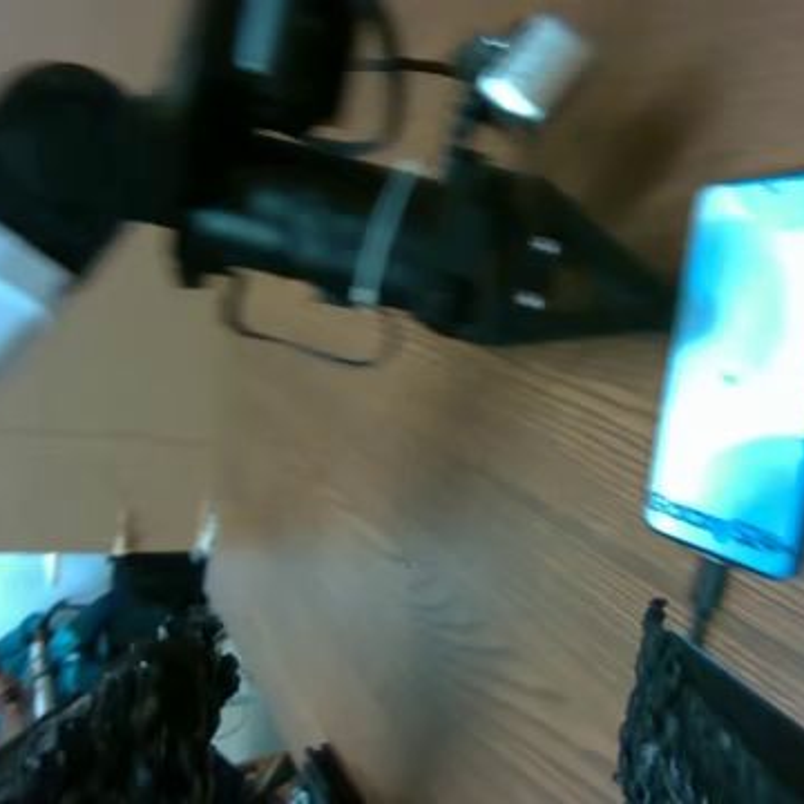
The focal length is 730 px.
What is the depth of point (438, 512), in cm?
49.2
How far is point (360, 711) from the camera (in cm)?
56.2
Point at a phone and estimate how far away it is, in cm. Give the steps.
Location: (758, 369)
Edges: (720, 561), (788, 176)
Span in pixels = sqrt((788 - 720)^2 + (561 - 176)^2) = 391 px
Real span: about 15.7 cm
Depth = focal length * real span / span in pixels = 730 * 15.7 / 391 = 29.3 cm
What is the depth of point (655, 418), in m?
0.343
